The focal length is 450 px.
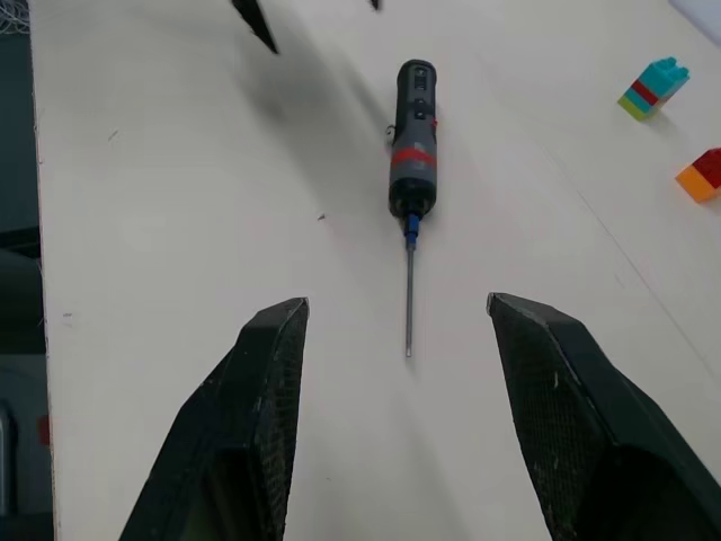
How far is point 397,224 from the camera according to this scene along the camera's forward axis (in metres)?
0.306

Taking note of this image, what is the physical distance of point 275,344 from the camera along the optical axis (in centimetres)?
7.3

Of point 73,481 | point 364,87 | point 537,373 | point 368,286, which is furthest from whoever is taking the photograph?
point 364,87

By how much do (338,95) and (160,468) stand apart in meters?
0.345

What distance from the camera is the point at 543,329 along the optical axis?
7.4cm

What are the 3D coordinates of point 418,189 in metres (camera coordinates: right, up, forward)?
(0.041, 0.053, 0.292)

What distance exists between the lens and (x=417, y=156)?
303mm

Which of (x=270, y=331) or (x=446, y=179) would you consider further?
(x=446, y=179)

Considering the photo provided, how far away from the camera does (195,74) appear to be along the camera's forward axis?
0.336 m

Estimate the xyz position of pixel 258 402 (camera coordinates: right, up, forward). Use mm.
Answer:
(-14, -19, 63)

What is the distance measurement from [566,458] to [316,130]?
306 millimetres

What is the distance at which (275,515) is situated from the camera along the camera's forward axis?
0.225ft

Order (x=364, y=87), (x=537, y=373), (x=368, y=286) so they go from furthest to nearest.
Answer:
(x=364, y=87) > (x=368, y=286) > (x=537, y=373)

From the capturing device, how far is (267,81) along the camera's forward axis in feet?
1.146

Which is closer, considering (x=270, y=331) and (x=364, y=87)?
(x=270, y=331)

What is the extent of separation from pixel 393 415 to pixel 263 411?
0.184m

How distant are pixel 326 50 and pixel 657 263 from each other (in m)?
0.328

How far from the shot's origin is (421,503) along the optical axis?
21.4 cm

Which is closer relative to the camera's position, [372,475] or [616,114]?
[372,475]

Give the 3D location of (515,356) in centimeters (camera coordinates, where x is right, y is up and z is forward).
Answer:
(3.1, -1.7, 8.6)

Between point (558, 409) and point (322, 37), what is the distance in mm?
400

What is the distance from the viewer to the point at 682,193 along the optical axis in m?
0.411

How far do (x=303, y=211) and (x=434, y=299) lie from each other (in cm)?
10.2
